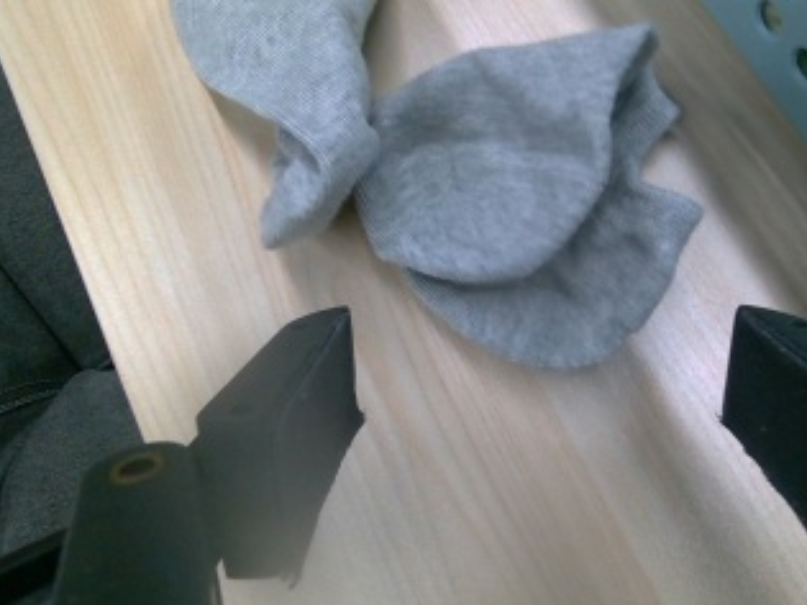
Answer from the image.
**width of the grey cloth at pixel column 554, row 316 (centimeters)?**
around 6.5 centimeters

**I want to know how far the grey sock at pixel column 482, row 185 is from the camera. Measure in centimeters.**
around 14.4 centimeters

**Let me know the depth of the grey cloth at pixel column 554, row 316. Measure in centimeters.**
around 13.9 centimeters

